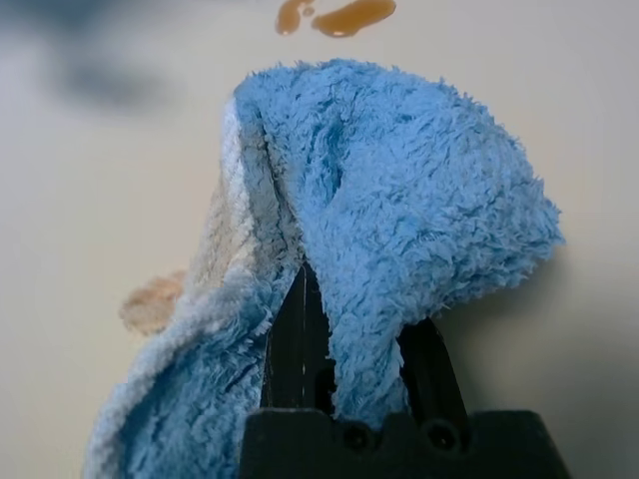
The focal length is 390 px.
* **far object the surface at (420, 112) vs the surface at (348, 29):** surface at (348, 29)
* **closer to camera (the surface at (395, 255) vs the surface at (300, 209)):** surface at (395, 255)
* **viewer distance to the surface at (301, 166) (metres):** 0.104
